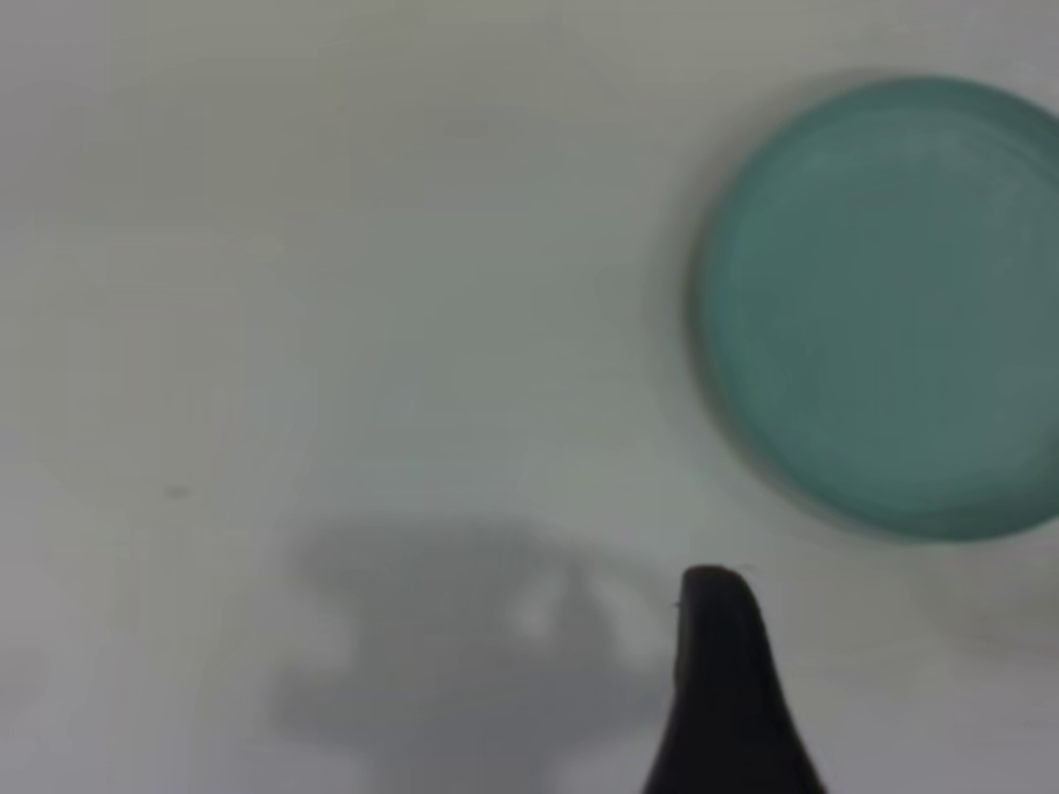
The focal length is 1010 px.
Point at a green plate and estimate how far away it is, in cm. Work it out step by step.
Location: (877, 313)
Edges: (877, 85), (877, 525)
Apparent size = 525 - 85 = 440 px
Real size ≈ 20.3 cm
Distance = focal length · real size / apparent size = 1010 · 20.3 / 440 = 46.6 cm
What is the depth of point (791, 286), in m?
0.453
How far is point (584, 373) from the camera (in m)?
0.444
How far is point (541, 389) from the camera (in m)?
0.442
